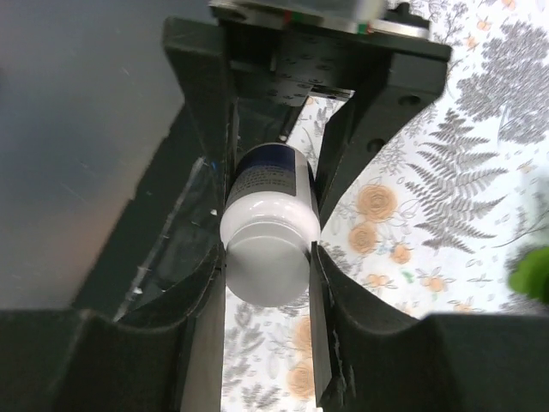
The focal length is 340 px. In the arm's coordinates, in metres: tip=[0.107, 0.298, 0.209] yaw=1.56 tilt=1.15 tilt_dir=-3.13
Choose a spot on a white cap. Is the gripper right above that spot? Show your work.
White cap: at (266, 259)
Spot straight below the gripper: (271, 253)
Offset right in the image ≈ -0.002 m
Offset up in the image ≈ -0.003 m
Image right, in the arm's axes = (cos(yaw), sin(yaw)) = (cos(1.56), sin(1.56)) = (0.011, 1.000)
Image up, in the arm's axes = (-sin(yaw), cos(yaw)) = (-1.000, 0.011)
Move = offset right × image right + offset up × image up = -0.002 × (0.011, 1.000) + (-0.003) × (-1.000, 0.011) = (0.003, -0.002) m
Goal = tip + move = (0.107, 0.298) + (0.003, -0.002) = (0.110, 0.296) m
Distance to move = √(0.003² + (-0.002)²) = 0.004 m
Lined up (within 0.02 m)? 0.004 < 0.02, so yes
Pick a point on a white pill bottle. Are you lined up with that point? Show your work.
White pill bottle: at (269, 229)
Spot straight below the gripper: (271, 253)
Offset right in the image ≈ -0.001 m
Offset up in the image ≈ 0.009 m
Image right, in the arm's axes = (cos(yaw), sin(yaw)) = (cos(1.56), sin(1.56)) = (0.011, 1.000)
Image up, in the arm's axes = (-sin(yaw), cos(yaw)) = (-1.000, 0.011)
Move = offset right × image right + offset up × image up = -0.001 × (0.011, 1.000) + 0.009 × (-1.000, 0.011) = (-0.009, -0.001) m
Goal = tip + move = (0.107, 0.298) + (-0.009, -0.001) = (0.098, 0.297) m
Distance to move = √((-0.009)² + (-0.001)²) = 0.009 m
Lined up (within 0.02 m)? 0.009 < 0.02, so yes
